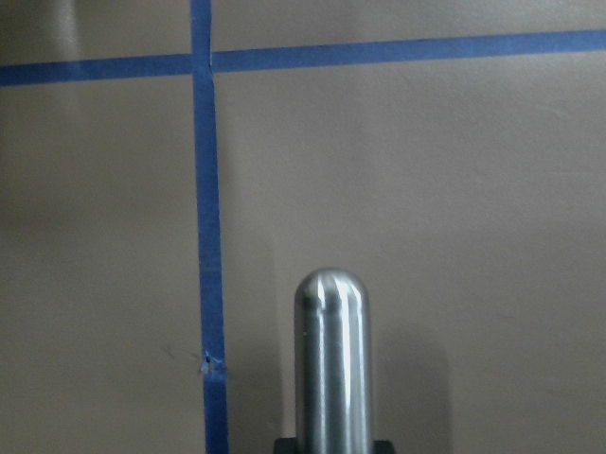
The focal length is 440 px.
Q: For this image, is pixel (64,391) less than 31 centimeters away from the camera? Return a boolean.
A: True
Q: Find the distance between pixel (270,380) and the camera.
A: 18.6 centimeters
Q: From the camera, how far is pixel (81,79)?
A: 19.8 centimeters
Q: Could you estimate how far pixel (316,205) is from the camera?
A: 19.1 centimeters
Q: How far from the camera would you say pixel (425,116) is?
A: 19.4 centimeters
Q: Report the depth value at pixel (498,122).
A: 19.3 centimeters
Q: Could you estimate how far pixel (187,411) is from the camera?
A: 18.6 centimeters
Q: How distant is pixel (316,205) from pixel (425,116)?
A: 6.2 centimeters
